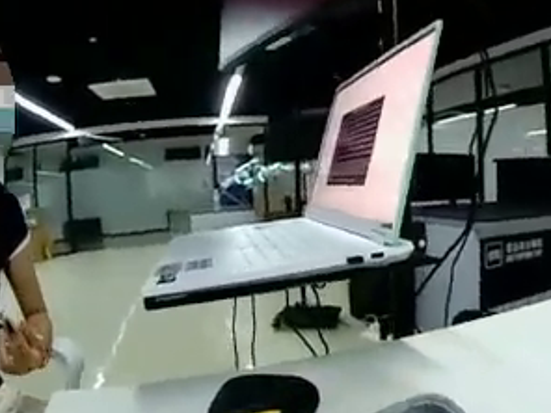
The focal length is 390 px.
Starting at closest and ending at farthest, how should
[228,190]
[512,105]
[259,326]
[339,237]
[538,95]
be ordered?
1. [339,237]
2. [259,326]
3. [538,95]
4. [512,105]
5. [228,190]

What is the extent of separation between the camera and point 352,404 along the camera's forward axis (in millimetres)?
316

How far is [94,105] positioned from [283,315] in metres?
4.571

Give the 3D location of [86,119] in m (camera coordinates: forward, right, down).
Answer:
(5.424, -2.959, -1.314)

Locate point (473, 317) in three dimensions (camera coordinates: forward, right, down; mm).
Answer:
(1602, 901, 516)

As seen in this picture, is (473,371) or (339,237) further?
(339,237)

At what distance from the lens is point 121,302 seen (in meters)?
3.620

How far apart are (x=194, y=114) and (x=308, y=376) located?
5.573 metres

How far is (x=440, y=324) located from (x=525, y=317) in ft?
5.892

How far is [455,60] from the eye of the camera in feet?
13.562

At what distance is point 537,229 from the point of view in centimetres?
190.7

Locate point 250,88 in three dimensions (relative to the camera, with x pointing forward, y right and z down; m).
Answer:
(5.180, -0.402, -1.577)

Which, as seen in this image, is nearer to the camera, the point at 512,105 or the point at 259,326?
the point at 259,326

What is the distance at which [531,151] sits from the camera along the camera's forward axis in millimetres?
3192

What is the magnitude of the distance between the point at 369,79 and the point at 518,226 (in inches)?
72.28

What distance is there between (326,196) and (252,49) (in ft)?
0.907

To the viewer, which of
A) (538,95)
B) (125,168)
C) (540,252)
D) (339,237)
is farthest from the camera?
(125,168)

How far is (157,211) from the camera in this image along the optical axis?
5644 millimetres

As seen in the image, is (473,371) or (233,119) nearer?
(473,371)

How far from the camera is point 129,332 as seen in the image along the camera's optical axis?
2837 millimetres

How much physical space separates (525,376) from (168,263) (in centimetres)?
39.5

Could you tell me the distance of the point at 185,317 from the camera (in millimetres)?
3139

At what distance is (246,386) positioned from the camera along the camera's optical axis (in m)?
0.327
